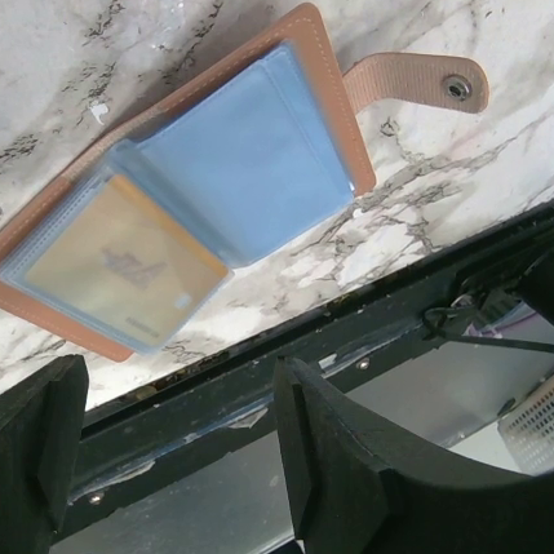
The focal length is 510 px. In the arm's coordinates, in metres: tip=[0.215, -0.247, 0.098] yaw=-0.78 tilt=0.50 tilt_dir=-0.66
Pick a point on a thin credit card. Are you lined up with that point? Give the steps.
Thin credit card: pixel (122, 269)
Spot straight below the gripper: (93, 231)
Gap right in the picture ≈ 0.008 m
Gap up in the picture ≈ -0.023 m
Picture right, in the arm's axes = (cos(yaw), sin(yaw)) = (cos(-0.78), sin(-0.78)) = (0.711, -0.703)
Picture up, in the arm's axes = (-sin(yaw), cos(yaw)) = (0.703, 0.711)
Move = gap right × picture right + gap up × picture up = 0.008 × (0.711, -0.703) + (-0.023) × (0.703, 0.711) = (-0.010, -0.022) m
New position = tip + move = (0.215, -0.247) + (-0.010, -0.022) = (0.205, -0.269) m
Length of the move = √((-0.010)² + (-0.022)²) = 0.024 m
Lined up (within 0.02 m)? 0.024 ≥ 0.02, so no
